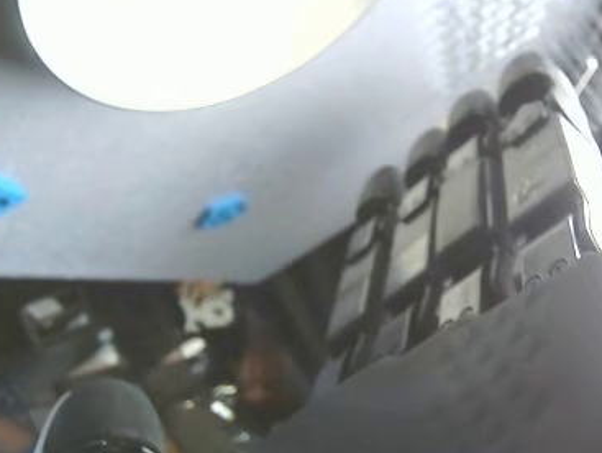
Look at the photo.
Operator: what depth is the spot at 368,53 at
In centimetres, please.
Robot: Roughly 41.9 centimetres.
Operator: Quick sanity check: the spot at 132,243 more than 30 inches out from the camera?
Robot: No
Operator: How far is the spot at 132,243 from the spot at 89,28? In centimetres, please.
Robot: Looks like 29.8 centimetres.
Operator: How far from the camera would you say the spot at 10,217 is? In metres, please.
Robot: It's 0.374 metres away.
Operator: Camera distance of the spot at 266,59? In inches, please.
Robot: It's 12.1 inches away.
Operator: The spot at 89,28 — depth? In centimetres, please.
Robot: It's roughly 24.6 centimetres from the lens.
